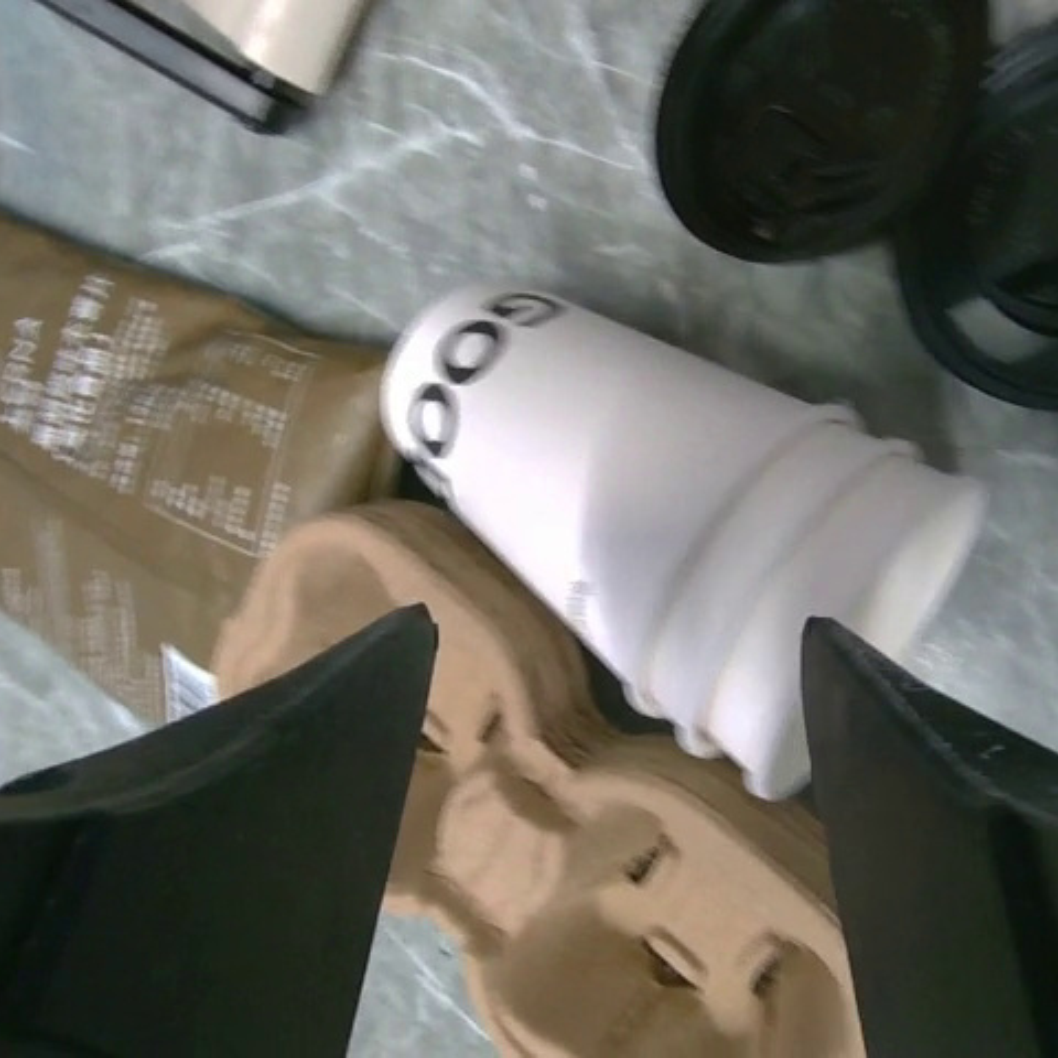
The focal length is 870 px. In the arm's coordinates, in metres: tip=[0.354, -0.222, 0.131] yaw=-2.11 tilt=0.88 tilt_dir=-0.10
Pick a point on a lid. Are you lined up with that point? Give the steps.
Lid: at (812, 115)
Spot straight below the gripper: (697, 605)
Gap right in the picture: about 0.001 m
Gap up in the picture: about 0.119 m
Picture right, in the arm's axes = (cos(yaw), sin(yaw)) = (cos(-2.11), sin(-2.11)) = (-0.513, -0.858)
Picture up, in the arm's axes = (-sin(yaw), cos(yaw)) = (0.858, -0.513)
Move = gap right * picture right + gap up * picture up = 0.001 * (-0.513, -0.858) + 0.119 * (0.858, -0.513) = (0.102, -0.062) m
Target = tip + move = (0.354, -0.222) + (0.102, -0.062) = (0.456, -0.284) m
Length of the move = sqrt(0.102^2 + (-0.062)^2) = 0.119 m
Lined up (within 0.02 m)? 0.119 >= 0.02, so no
